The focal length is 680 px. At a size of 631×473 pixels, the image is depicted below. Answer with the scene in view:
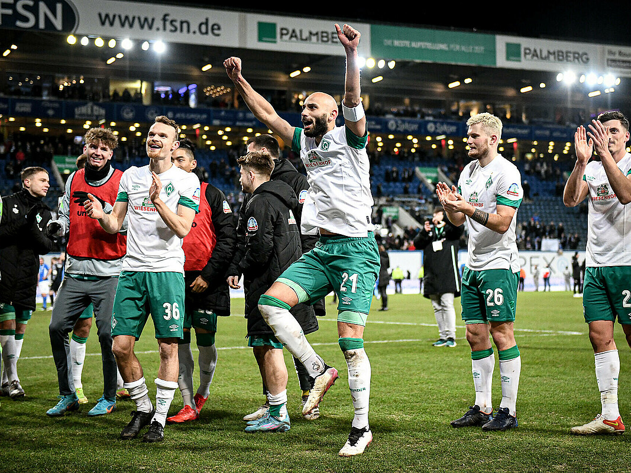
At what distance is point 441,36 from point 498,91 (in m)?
18.8

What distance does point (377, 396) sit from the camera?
6.55 meters

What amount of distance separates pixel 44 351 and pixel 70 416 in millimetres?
5034

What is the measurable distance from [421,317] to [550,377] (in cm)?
932

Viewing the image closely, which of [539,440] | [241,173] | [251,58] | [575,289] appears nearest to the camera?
[539,440]

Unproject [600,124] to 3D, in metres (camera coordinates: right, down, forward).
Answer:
(2.11, -0.83, 5.02)

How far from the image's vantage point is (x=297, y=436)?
500 centimetres

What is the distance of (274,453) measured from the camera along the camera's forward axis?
4.47 m

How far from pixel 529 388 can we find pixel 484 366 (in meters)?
1.89

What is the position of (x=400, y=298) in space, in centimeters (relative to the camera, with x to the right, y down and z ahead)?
(318, 231, 2545)

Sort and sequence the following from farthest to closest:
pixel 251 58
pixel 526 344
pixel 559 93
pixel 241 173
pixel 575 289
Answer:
pixel 559 93 → pixel 251 58 → pixel 575 289 → pixel 526 344 → pixel 241 173

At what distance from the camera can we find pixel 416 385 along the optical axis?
7.16 m

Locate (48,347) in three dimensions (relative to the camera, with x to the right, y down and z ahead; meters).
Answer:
(-4.18, 1.74, 10.74)

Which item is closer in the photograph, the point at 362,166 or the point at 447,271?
the point at 362,166

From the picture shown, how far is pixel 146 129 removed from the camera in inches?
1662

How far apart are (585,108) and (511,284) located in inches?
1999

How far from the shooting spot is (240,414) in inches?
230

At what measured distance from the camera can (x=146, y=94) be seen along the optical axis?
41116 millimetres

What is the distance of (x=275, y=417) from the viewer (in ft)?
17.1

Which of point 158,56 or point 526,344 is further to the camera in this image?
point 158,56

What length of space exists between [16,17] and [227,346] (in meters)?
20.6

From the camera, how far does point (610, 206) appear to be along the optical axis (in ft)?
16.8

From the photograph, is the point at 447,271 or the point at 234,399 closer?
the point at 234,399
